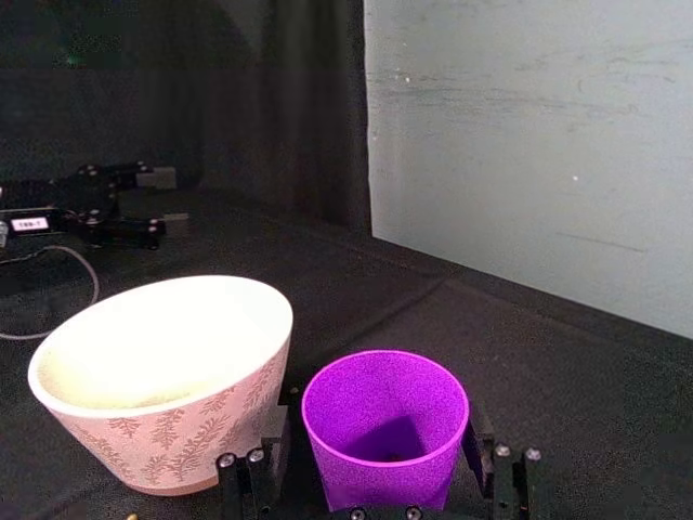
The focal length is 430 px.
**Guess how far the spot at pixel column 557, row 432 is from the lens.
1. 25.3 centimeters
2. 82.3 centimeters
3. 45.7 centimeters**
1. 25.3 centimeters

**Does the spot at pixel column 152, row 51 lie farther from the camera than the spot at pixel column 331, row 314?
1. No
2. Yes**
2. Yes

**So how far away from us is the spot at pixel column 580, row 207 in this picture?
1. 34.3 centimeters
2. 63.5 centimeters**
2. 63.5 centimeters

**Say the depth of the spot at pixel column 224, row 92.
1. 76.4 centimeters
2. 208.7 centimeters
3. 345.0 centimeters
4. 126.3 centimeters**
1. 76.4 centimeters

